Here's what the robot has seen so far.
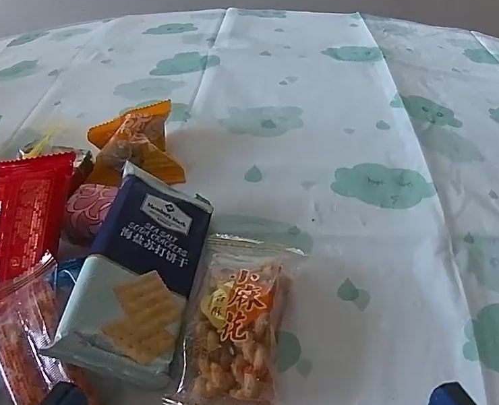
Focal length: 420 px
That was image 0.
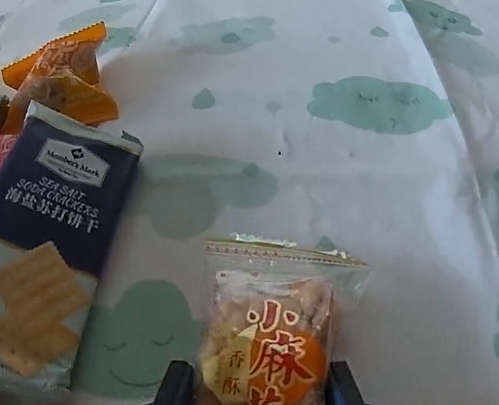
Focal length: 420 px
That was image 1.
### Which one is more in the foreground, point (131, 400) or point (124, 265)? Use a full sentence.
Of the two, point (131, 400) and point (124, 265), the one nearest the camera is point (131, 400).

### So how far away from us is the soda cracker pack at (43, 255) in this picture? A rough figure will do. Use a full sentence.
In this image, the depth of the soda cracker pack at (43, 255) is roughly 134 millimeters.

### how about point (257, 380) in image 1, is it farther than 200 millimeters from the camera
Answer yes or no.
No.

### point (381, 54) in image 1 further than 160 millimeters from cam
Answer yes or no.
Yes.

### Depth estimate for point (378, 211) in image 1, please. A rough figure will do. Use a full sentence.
Point (378, 211) in image 1 lies at roughly 157 millimeters from the camera.

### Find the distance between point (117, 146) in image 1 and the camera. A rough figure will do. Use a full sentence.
In camera coordinates, point (117, 146) in image 1 has a depth of 172 millimeters.

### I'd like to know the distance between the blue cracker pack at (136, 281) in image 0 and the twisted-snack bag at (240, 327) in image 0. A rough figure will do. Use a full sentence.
Measured point to point, the blue cracker pack at (136, 281) in image 0 and the twisted-snack bag at (240, 327) in image 0 are 54 millimeters apart.

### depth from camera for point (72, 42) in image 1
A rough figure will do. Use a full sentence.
Seen from the camera, point (72, 42) in image 1 lies at a depth of 209 millimeters.

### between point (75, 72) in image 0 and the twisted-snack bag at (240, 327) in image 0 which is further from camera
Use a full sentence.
Depth comparison of point (75, 72) in image 0 and the twisted-snack bag at (240, 327) in image 0: the farther is point (75, 72) in image 0.

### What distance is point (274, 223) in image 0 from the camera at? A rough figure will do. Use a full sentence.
Along the camera's viewing axis, point (274, 223) in image 0 is 247 millimeters out.

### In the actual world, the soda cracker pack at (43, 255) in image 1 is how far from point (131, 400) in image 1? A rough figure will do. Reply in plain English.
Straight-line distance, the soda cracker pack at (43, 255) in image 1 to point (131, 400) in image 1: 60 millimeters.

